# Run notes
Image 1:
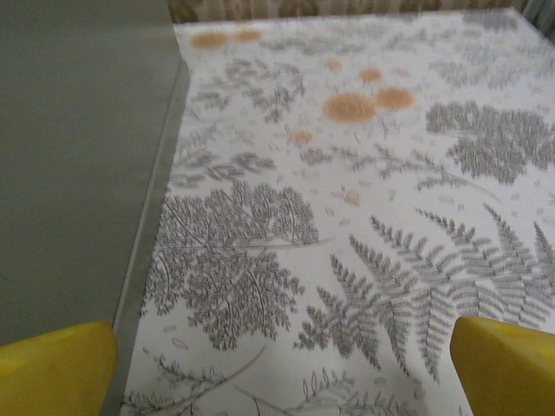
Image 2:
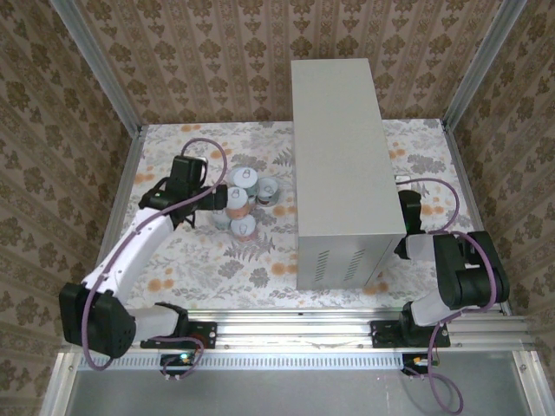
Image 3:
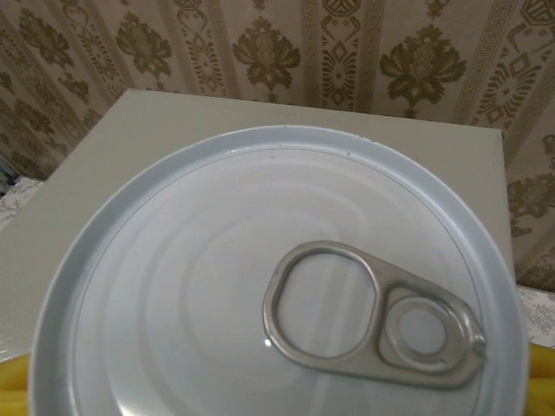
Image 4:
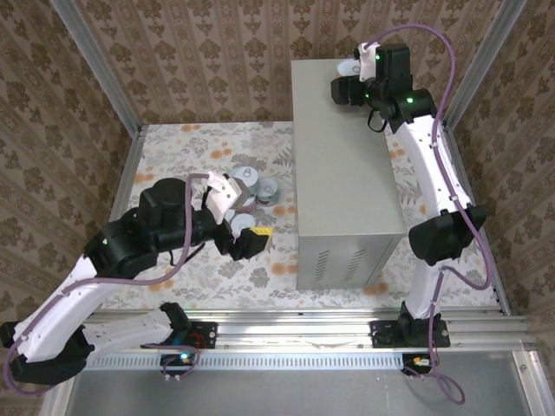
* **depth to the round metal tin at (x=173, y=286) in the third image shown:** 4 inches
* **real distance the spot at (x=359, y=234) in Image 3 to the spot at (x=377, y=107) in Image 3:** 10 inches
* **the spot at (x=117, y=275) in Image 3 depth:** 5 inches
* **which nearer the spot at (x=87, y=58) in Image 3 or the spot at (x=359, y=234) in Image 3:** the spot at (x=359, y=234) in Image 3
